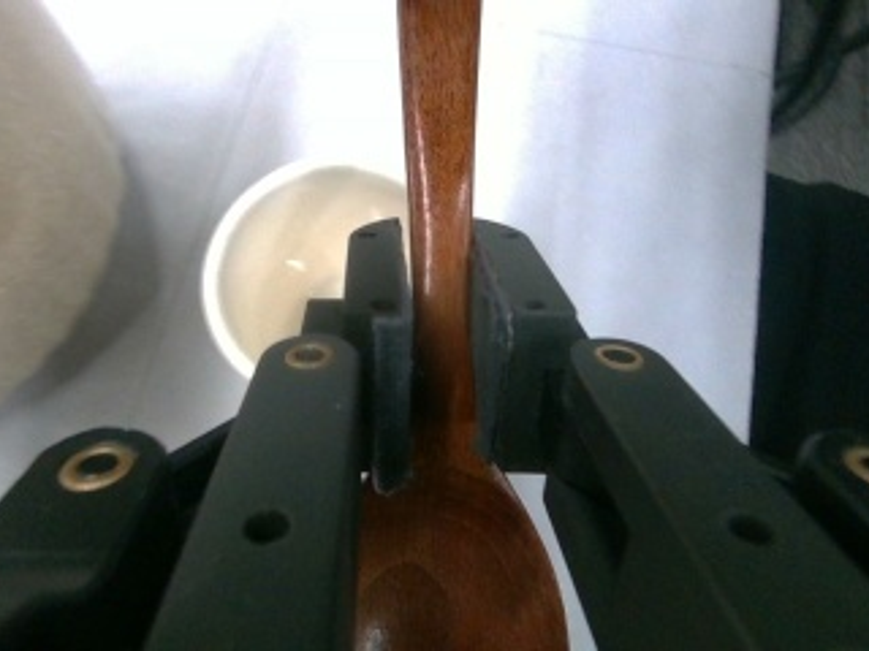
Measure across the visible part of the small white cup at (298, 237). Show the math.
Real span ~ 5.4 cm
Edges: (208, 317), (373, 172)
Apparent span = sqrt((373 - 208)**2 + (317 - 172)**2) = 220 px
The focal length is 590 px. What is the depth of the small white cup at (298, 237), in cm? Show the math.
Depth = focal length * real span / apparent span = 590 * 5.4 / 220 = 14.5 cm
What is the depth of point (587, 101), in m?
0.23
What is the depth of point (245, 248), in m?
0.15
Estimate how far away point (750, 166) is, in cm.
21.9
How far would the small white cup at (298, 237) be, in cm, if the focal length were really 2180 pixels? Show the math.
Depth = focal length * real span / apparent span = 2180 * 5.4 / 220 = 53.5 cm
